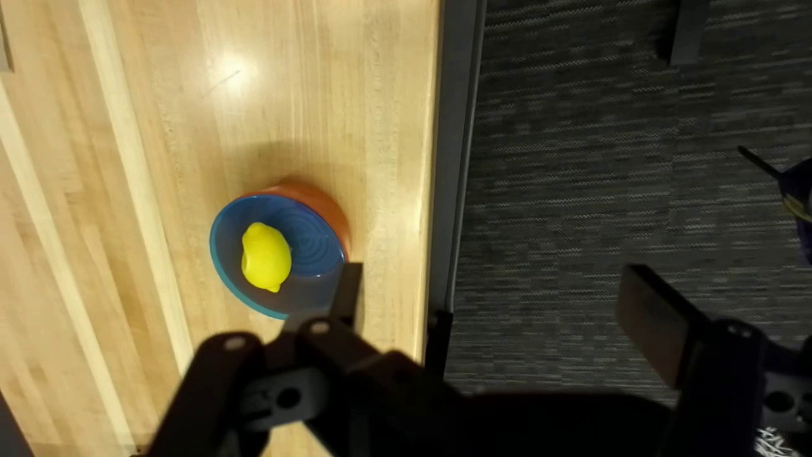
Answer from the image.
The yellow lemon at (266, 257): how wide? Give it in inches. 1.6 in
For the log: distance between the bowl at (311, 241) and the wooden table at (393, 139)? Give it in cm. 10.9 cm
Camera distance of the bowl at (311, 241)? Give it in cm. 39.0 cm
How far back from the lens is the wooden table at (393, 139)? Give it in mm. 368 mm
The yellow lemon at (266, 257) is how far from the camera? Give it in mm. 376 mm
